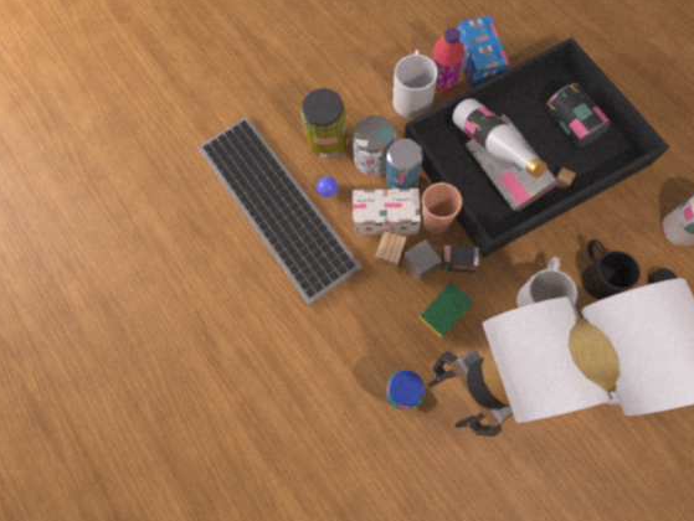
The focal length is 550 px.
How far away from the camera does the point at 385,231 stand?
1.067m

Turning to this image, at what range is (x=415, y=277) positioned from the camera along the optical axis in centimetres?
108.0

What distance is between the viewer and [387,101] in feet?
3.935

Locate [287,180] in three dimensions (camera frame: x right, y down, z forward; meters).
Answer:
(-0.126, -0.169, 1.139)

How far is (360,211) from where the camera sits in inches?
41.33

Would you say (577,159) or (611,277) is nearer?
(611,277)

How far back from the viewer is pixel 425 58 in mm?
1105

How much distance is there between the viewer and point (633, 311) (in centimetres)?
57.6

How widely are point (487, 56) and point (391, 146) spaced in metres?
0.311

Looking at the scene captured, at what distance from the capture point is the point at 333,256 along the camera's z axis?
1.087 m

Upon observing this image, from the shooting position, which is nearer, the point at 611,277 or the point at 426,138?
the point at 611,277

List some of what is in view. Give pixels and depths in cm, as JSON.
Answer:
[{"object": "keyboard", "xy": [279, 211], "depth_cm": 112.0}, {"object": "jar", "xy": [405, 390], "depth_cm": 89.3}, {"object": "box", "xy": [482, 51], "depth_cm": 113.5}, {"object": "cup", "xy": [440, 206], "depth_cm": 109.2}]

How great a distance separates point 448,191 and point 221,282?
1.576ft

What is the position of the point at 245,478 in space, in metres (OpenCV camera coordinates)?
(-0.182, 0.385, 0.997)

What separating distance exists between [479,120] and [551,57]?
27.1cm

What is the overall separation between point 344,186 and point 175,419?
22.11 inches

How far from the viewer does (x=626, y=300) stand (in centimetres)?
58.1
